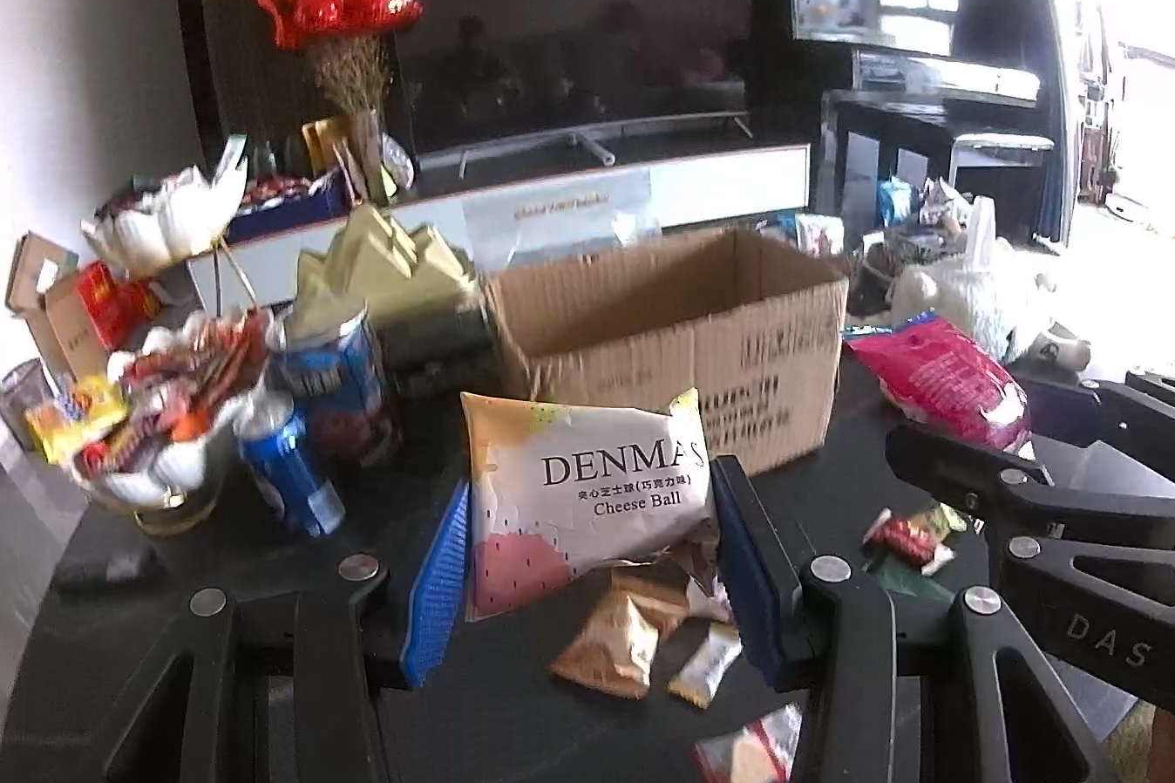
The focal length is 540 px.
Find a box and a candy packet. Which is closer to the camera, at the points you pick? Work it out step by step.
Box: at (737, 315), depth ≈ 31.5 cm
Candy packet: at (931, 370), depth ≈ 14.4 cm
Compare the depths: 14.4 < 31.5
Closer: candy packet
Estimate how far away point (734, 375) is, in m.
0.336
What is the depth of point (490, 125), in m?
1.575
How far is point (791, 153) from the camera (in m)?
1.532
